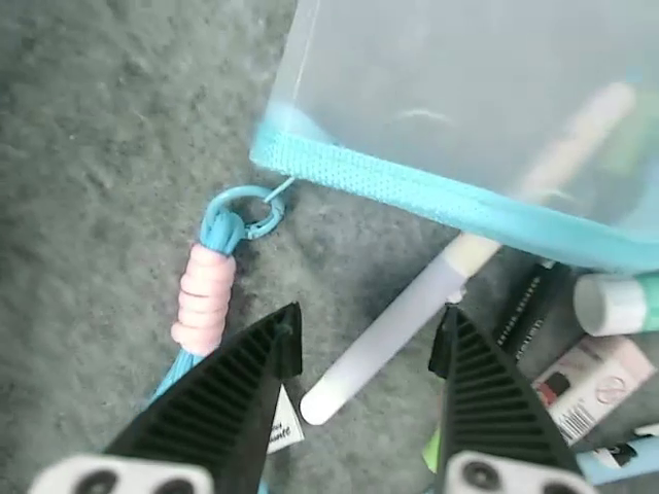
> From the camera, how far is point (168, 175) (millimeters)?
Roughly 144mm from the viewpoint.
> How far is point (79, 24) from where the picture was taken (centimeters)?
It's about 13.4cm away.
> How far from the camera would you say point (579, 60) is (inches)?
Roughly 5.5in.
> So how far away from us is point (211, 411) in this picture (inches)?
3.6in.
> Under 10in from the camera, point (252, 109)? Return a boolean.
true
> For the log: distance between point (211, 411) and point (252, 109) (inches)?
I'd say 3.5in.
